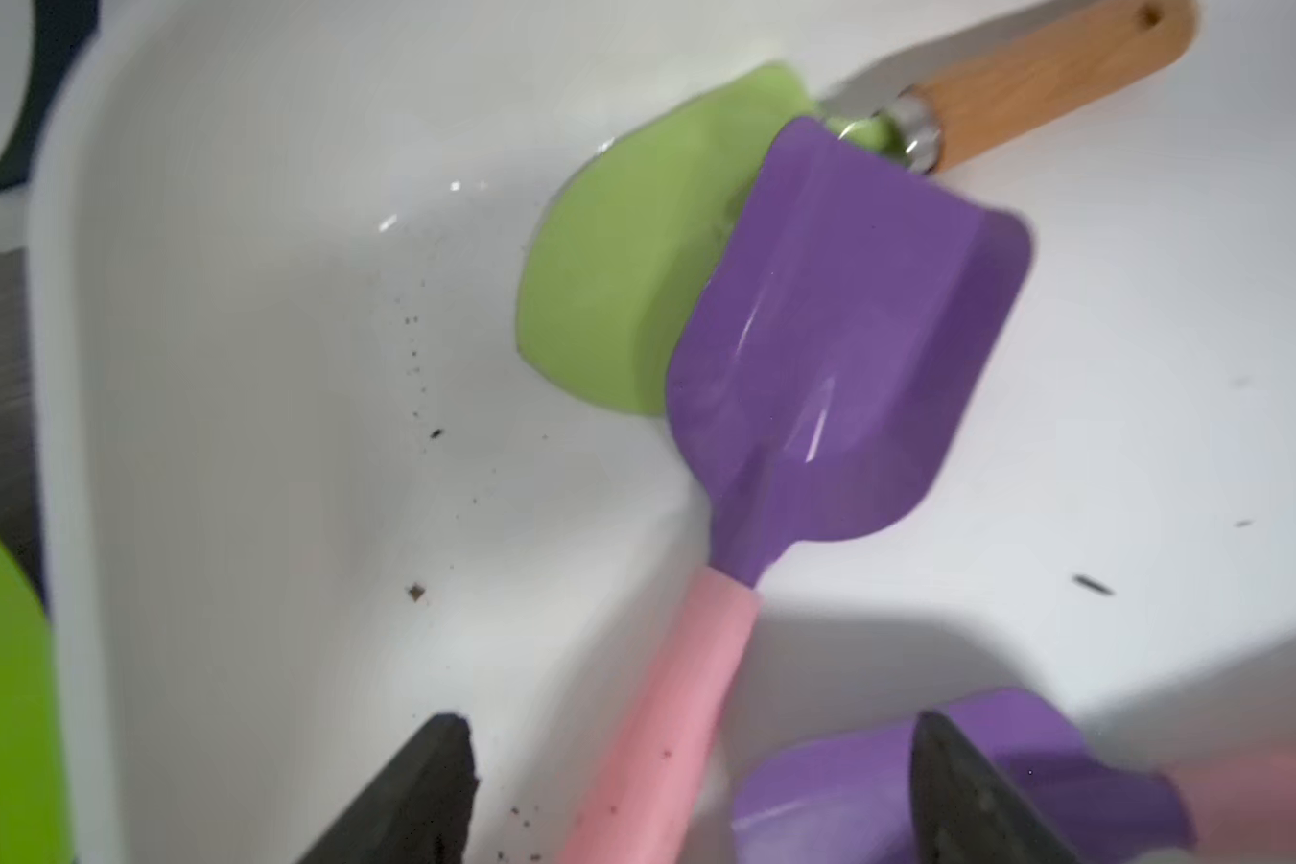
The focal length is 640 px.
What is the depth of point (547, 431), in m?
0.159
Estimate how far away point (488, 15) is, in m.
0.133
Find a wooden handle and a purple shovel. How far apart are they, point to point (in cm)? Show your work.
Wooden handle: at (1018, 87), depth ≈ 15.9 cm
Purple shovel: at (859, 295), depth ≈ 14.0 cm
Gap in the image plane ≈ 6.8 cm
Depth gap = 15.9 - 14.0 = 1.9 cm
Distance = sqrt(gap in the image plane^2 + depth gap^2) = sqrt(6.8^2 + 1.9^2) = 7.1 cm
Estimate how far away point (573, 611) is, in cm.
15.4
